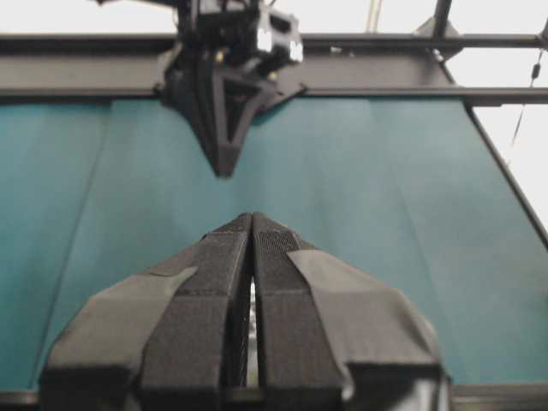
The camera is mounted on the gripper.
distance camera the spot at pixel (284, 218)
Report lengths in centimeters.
55.1 cm

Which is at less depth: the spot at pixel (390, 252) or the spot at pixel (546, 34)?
the spot at pixel (390, 252)

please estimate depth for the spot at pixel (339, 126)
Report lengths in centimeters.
68.8 cm

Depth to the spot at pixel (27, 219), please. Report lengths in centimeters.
54.9 cm

